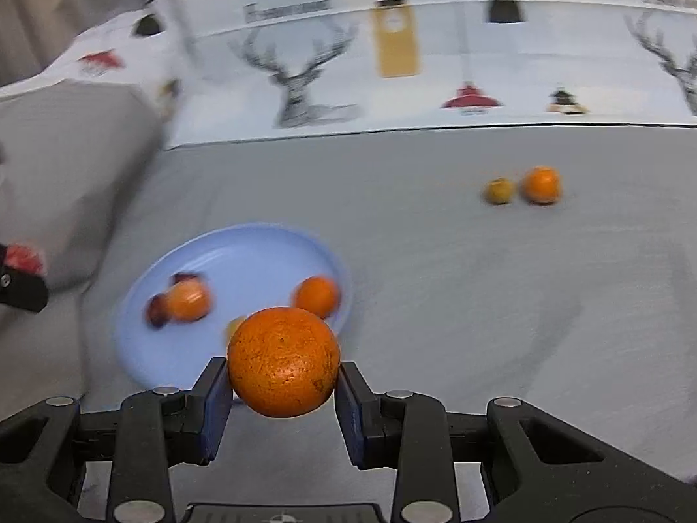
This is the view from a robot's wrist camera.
Exceeds 20 millimetres in width: the small orange fruit at 188,301?
A. No
B. Yes

B

